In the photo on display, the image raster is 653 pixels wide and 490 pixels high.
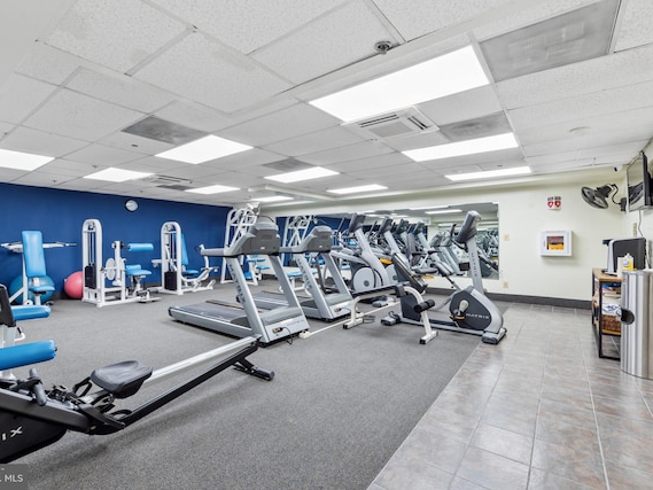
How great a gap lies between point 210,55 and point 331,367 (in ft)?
8.89

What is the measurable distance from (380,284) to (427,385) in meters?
3.24

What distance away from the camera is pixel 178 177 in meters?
5.77

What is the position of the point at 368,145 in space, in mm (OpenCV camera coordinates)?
(520, -1237, 4064)

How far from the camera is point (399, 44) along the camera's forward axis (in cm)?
195

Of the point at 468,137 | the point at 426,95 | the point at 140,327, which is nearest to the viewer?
the point at 426,95

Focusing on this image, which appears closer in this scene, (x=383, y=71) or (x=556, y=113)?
(x=383, y=71)

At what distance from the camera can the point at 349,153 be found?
14.5 feet

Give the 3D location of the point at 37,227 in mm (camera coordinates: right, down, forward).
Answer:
(-5960, -354, 6516)

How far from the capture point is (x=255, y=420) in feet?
7.15

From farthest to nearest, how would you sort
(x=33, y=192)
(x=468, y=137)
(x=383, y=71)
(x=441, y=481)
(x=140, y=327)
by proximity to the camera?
(x=33, y=192) > (x=140, y=327) > (x=468, y=137) > (x=383, y=71) > (x=441, y=481)

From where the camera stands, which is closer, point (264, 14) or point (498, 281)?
point (264, 14)

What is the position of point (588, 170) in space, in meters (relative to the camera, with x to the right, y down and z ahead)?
(4.25, -1.21, 5.46)

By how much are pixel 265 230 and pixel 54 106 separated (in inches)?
87.9

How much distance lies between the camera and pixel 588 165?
5158mm

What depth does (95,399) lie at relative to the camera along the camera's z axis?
6.09 ft

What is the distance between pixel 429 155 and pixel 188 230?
7.25 meters

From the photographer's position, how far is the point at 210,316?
4474 mm

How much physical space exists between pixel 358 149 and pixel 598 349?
343cm

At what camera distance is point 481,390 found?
2648mm

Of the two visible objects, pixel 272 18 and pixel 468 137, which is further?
pixel 468 137

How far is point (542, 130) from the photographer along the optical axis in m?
3.57

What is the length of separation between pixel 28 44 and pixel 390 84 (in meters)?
2.28
